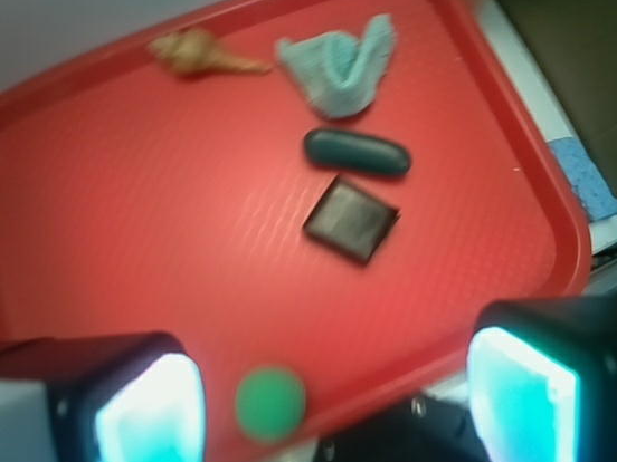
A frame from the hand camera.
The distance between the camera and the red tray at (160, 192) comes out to 252 millimeters.
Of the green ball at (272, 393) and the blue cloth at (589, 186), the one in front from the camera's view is the green ball.
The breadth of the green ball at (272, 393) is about 38 millimeters.
